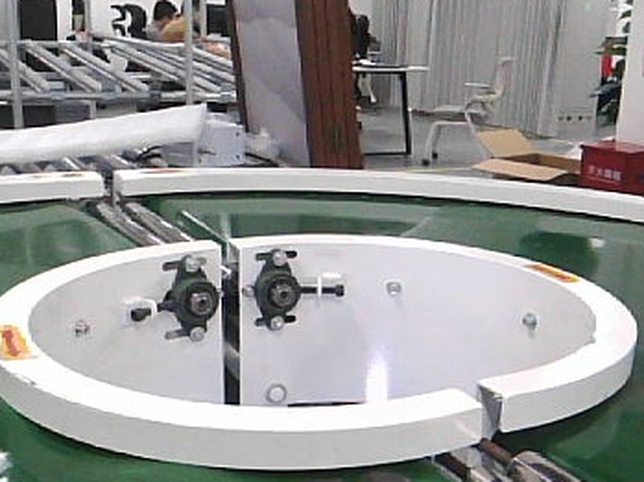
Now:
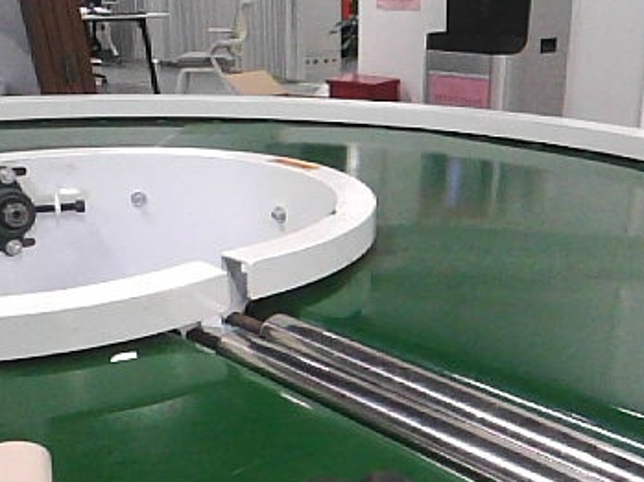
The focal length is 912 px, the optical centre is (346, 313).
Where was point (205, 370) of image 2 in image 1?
out of view
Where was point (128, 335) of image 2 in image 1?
[385, 458]
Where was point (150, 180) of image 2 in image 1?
[406, 271]
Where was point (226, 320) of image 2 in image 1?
[474, 446]
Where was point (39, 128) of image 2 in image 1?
[307, 199]
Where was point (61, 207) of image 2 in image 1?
[323, 290]
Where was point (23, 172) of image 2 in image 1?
[293, 255]
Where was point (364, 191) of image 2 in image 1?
[624, 315]
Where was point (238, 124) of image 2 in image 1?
[493, 209]
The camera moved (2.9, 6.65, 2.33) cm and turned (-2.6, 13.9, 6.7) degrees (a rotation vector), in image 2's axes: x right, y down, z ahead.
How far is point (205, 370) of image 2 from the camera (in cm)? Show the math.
Same point in image 1: out of view, so can't triangulate
Depth ≈ 61.5 cm
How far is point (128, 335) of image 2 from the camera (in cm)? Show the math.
Same point in image 1: (385, 458)
Lens distortion: small
Corrected for the turn = (385, 458) rotated by (2.6, -13.9, -6.7) degrees = (177, 425)
Disparity in y = 425 - 335 = 90 px
Pixels from centre = 425 - 313 = 112 px
Depth = (focal length × move down - pixels from centre × move ahead) / disparity = (912 × 6.65 - 112 × 2.33) / 90 = (6064.8 - 260.96) / 90 = 5803.84 / 90 = 64.5 cm
